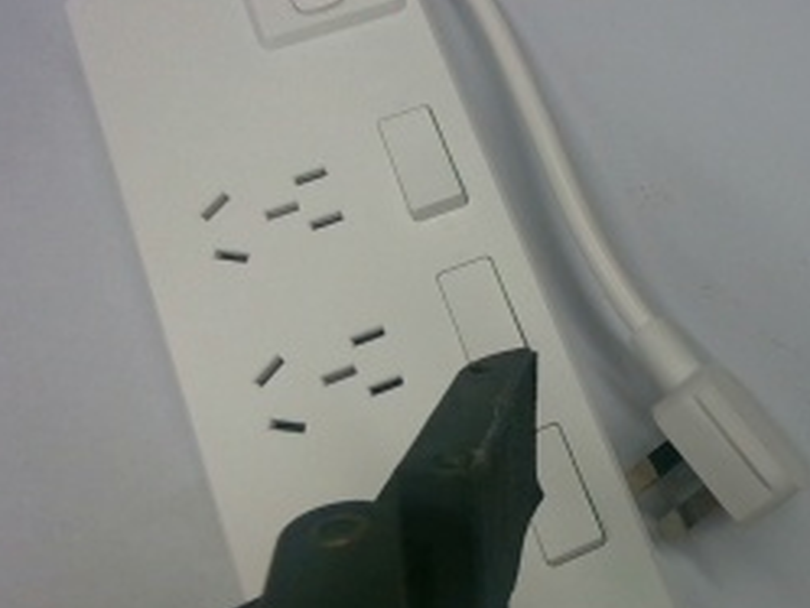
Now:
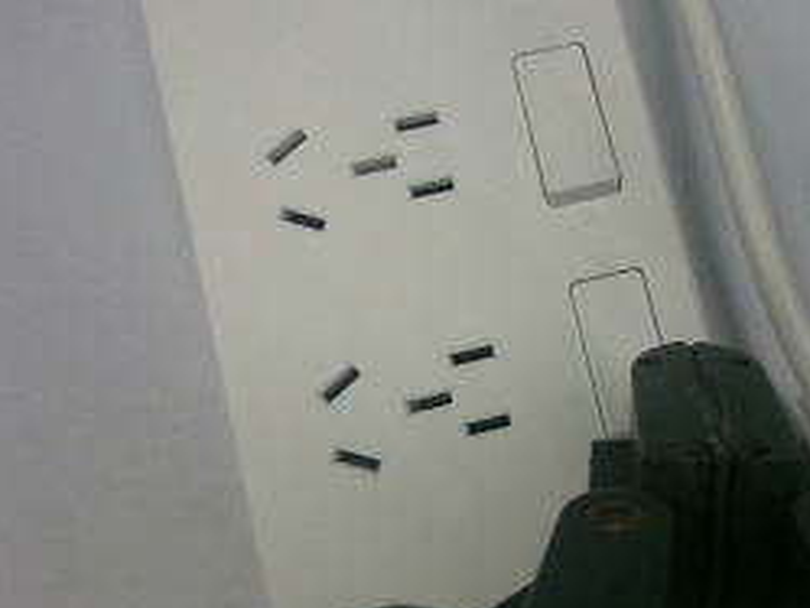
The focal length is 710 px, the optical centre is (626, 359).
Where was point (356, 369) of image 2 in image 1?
[280, 358]
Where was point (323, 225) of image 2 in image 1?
[247, 259]
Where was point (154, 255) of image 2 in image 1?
[121, 312]
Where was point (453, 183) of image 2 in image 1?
[342, 215]
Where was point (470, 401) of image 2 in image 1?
[370, 370]
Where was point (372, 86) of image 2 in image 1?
[275, 155]
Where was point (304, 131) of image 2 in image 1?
[227, 193]
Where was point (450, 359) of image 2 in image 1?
[351, 341]
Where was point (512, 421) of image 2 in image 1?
[404, 380]
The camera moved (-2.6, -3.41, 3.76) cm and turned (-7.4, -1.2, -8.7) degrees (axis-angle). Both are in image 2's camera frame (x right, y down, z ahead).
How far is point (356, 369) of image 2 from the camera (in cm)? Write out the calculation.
Same point in image 1: (280, 358)
Lens distortion: small
Without the rotation = (280, 358) rotated by (7.4, 1.2, 8.7) degrees = (305, 215)
Disparity in y = 215 − 369 = -154 px
Pixels from centre = 215 − 359 = -144 px
Depth = (focal length × move down − pixels from centre × move ahead) / disparity = (710 × (-3.41) − (-144) × 3.76) / (-154) = (-2421.1 − (-541.44)) / (-154) = -1879.66 / (-154) = 12.2 cm
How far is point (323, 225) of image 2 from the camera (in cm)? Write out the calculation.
Same point in image 1: (247, 259)
Lens distortion: small
Without the rotation = (247, 259) rotated by (7.4, 1.2, 8.7) degrees = (281, 108)
Disparity in y = 108 − 225 = -117 px
Pixels from centre = 108 − 359 = -251 px
Depth = (focal length × move down − pixels from centre × move ahead) / disparity = (710 × (-3.41) − (-251) × 3.76) / (-117) = (-2421.1 − (-943.76)) / (-117) = -1477.34 / (-117) = 12.6 cm
